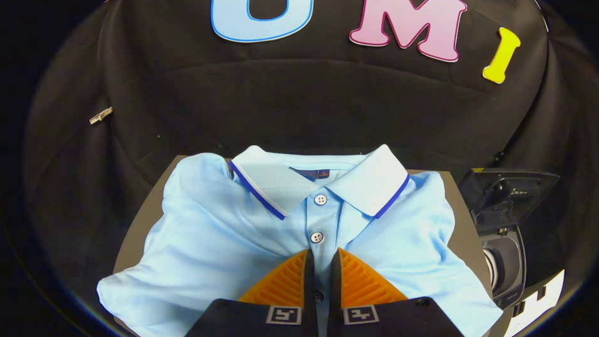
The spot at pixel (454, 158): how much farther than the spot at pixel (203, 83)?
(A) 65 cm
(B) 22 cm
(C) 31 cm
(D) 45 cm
B
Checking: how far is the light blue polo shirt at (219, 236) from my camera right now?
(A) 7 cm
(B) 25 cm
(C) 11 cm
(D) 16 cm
D
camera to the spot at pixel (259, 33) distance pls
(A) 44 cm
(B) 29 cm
A
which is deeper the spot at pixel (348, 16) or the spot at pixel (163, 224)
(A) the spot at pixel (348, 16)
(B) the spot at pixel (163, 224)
A
